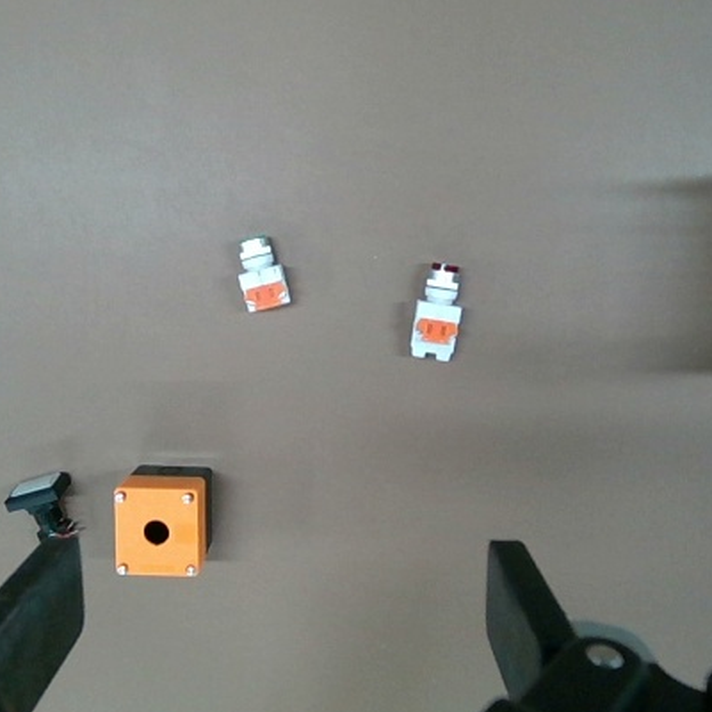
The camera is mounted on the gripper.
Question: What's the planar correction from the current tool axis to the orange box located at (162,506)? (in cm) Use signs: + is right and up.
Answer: (-13.0, -13.2)

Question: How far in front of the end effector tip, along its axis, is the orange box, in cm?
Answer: 40.6

